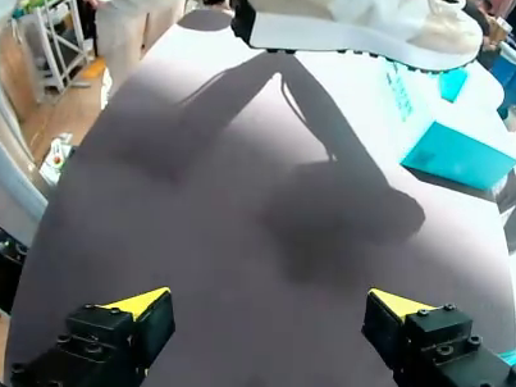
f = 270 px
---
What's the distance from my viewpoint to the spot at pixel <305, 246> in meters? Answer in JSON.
{"value_m": 0.396}
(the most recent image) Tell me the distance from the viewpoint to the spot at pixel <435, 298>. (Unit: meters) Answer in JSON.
{"value_m": 0.366}
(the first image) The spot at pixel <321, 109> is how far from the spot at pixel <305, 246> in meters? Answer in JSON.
{"value_m": 0.321}
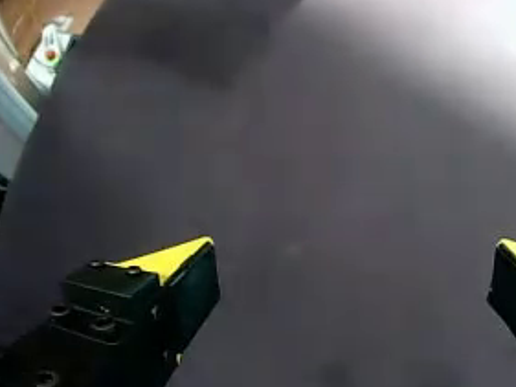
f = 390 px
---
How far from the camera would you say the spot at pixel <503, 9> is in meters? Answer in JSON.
{"value_m": 0.442}
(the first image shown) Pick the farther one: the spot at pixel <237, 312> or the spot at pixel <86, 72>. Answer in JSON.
{"value": "spot at pixel <86, 72>"}
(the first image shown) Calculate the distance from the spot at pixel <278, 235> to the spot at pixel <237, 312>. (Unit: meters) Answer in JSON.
{"value_m": 0.130}
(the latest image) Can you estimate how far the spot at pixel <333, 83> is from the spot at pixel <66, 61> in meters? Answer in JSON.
{"value_m": 0.356}
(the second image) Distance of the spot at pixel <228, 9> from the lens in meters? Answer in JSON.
{"value_m": 0.466}
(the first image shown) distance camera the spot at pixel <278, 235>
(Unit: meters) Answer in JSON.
{"value_m": 0.400}
